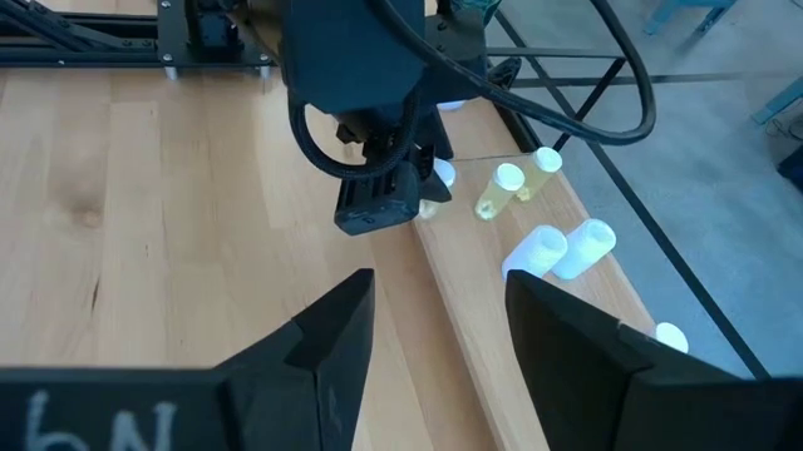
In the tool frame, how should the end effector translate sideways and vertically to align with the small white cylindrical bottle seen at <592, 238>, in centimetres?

15.3 cm right, 8.0 cm down

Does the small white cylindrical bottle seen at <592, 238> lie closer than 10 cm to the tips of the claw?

Nope

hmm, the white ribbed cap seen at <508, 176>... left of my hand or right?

Right

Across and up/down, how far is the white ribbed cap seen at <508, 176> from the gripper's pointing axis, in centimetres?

8.5 cm right, 3.4 cm down

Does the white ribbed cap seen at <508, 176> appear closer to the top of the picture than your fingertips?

Yep

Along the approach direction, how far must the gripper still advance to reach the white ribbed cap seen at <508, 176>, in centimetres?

26.1 cm

